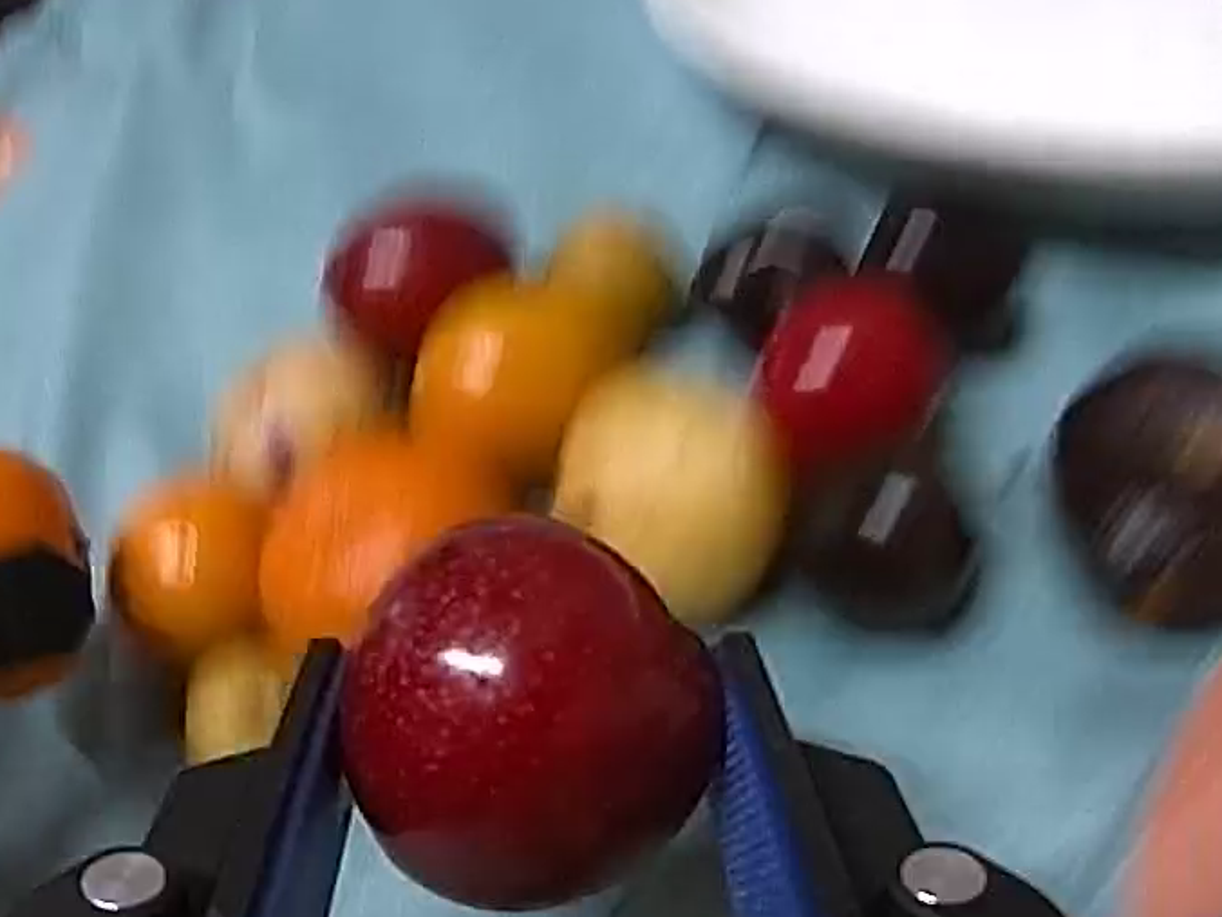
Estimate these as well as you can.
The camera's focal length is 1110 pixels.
Which way should a wrist camera swing, right or left, to re-center its view from the red apple to the lone dark fruit near (1184,491)?
A. left
B. right
B.
Suppose the image is rotated so its left edge becomes the top edge. Would the red apple be above or below the lone dark fruit near (1184,491)?
A. above
B. below
A.
